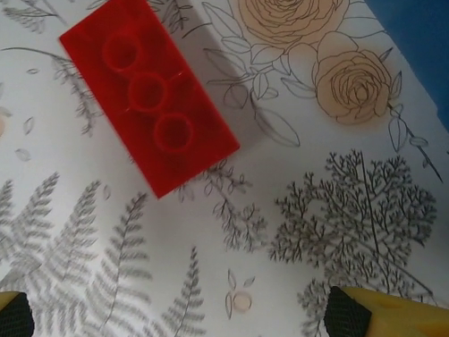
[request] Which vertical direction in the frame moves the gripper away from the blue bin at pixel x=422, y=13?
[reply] Down
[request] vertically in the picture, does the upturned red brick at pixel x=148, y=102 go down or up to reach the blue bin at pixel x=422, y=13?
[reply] Up
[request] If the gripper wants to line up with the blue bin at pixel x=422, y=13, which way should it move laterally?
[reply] Right
